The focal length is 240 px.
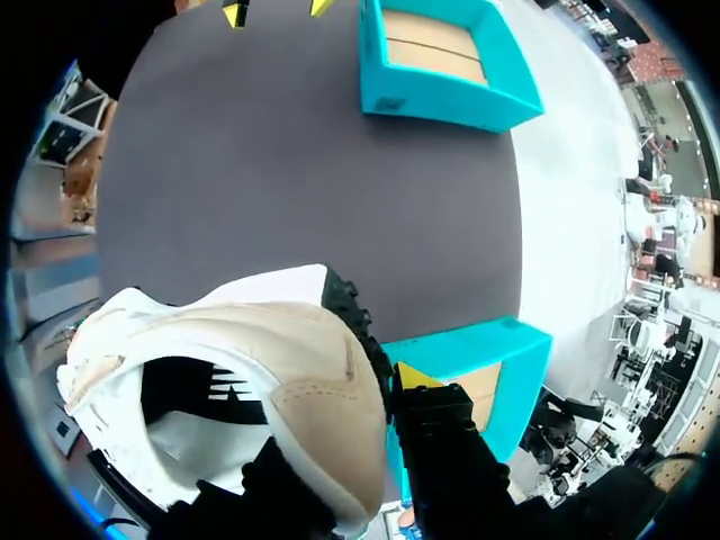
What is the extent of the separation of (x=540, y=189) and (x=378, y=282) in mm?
701

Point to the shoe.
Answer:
(258,371)

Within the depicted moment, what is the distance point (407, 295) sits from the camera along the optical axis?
16.03 inches

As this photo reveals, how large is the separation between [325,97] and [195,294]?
409 mm

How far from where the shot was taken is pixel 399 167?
1.206ft

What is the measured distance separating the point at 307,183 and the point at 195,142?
24.3 centimetres

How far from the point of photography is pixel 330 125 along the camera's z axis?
330 millimetres

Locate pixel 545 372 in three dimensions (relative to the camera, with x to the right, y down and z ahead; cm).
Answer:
(32.8, 18.8, 34.9)

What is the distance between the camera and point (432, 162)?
0.378 m

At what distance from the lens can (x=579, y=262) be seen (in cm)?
66.8

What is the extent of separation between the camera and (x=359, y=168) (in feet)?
1.162

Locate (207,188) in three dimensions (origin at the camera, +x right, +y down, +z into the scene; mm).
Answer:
(-282, -147, 300)

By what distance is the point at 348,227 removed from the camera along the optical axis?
36.7 centimetres

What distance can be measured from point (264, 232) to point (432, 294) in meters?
0.304

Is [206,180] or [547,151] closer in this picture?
[206,180]

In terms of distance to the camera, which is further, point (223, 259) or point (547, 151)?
point (547, 151)

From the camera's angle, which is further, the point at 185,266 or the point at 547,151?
the point at 547,151

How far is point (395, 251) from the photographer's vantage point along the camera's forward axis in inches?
15.35
